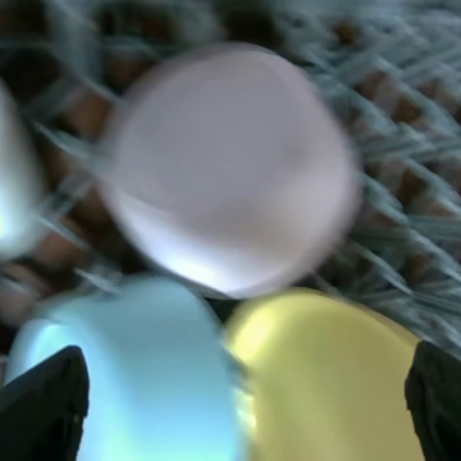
the yellow plate at pixel (325, 352) left or right of hand: Right.
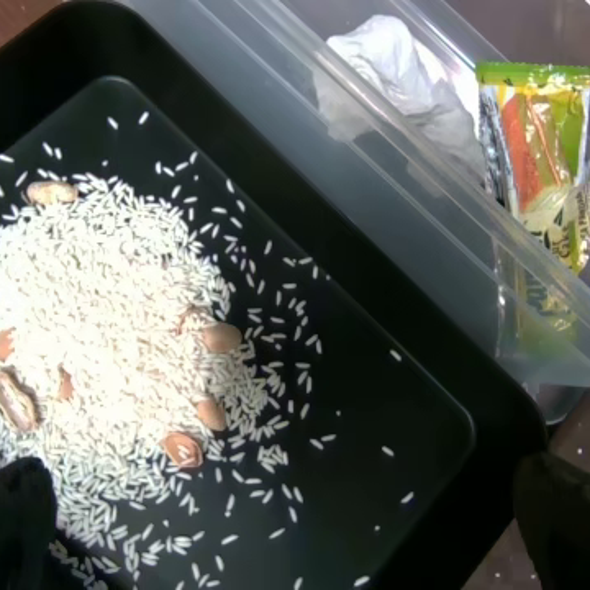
the black tub at pixel (89, 68) left or right of hand: Left.
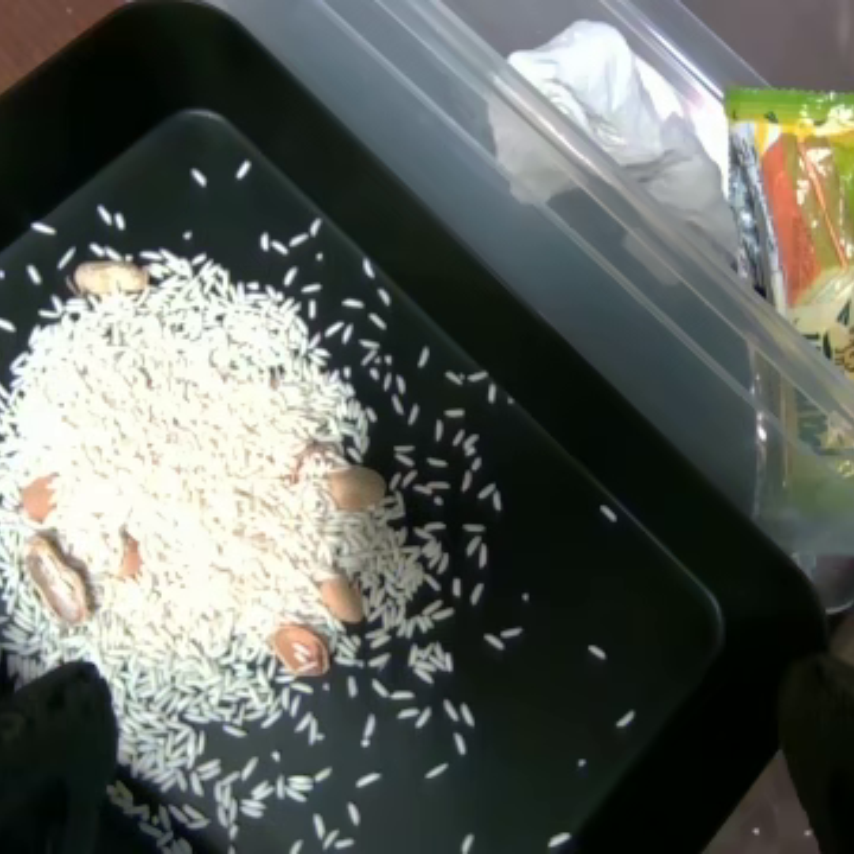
the shallow black rectangular tub at pixel (164, 98) left or right of hand: Left.
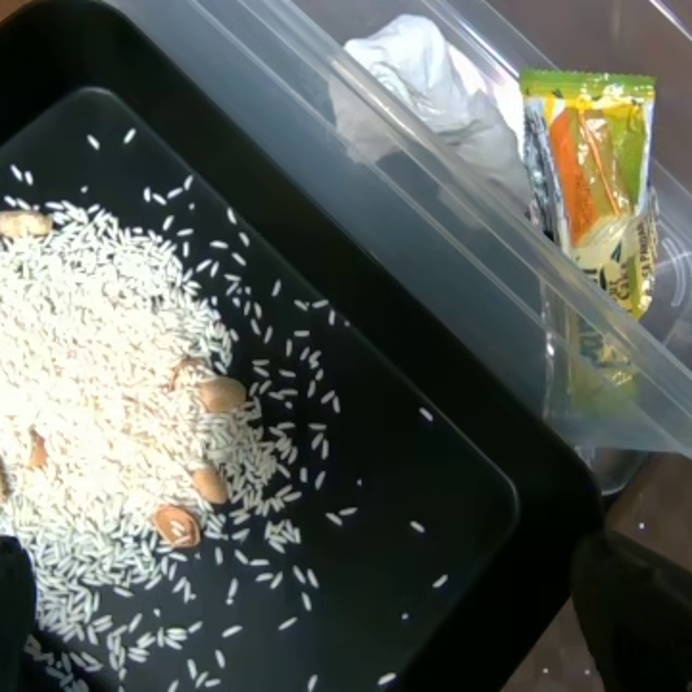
the black tub at pixel (66, 77) left or right of hand: Left.
